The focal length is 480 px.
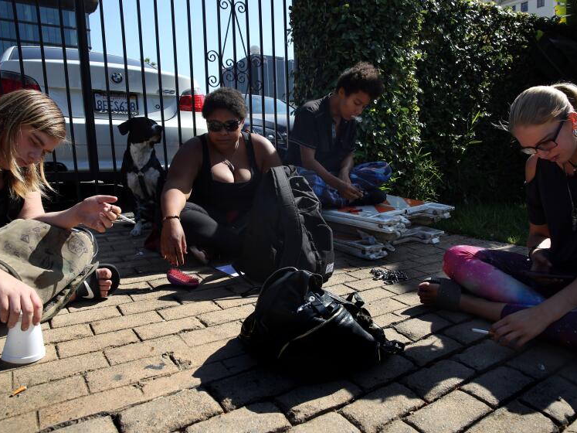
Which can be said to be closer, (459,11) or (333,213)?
(333,213)

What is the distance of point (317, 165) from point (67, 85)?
2492 mm

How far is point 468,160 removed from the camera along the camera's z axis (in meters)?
6.55

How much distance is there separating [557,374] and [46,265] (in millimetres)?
2472

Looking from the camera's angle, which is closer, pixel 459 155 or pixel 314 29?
pixel 314 29

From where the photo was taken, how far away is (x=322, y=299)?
215 centimetres

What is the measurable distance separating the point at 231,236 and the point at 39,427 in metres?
2.13

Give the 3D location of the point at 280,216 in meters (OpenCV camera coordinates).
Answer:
(-0.05, 0.00, 3.13)

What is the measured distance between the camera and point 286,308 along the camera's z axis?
2.05 meters

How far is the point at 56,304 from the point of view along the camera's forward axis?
2.54 meters

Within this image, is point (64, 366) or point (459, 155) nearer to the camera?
point (64, 366)

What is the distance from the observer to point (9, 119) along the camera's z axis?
235 cm

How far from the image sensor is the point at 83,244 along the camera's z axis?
8.86 feet

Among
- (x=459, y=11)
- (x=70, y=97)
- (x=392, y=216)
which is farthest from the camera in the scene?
(x=459, y=11)

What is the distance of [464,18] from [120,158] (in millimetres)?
4771

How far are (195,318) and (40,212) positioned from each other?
1067mm

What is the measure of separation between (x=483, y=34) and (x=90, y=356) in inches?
258

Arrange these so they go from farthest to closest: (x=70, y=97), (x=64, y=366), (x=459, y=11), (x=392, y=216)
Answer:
(x=459, y=11) > (x=70, y=97) > (x=392, y=216) > (x=64, y=366)

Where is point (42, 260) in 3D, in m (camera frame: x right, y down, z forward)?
(-1.23, 0.22, 2.39)

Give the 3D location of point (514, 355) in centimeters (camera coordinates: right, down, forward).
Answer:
(108, 66, 227)

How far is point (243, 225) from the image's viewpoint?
384cm

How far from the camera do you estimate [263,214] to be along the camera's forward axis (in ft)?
10.5

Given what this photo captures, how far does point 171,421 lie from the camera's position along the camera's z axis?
1.72 meters
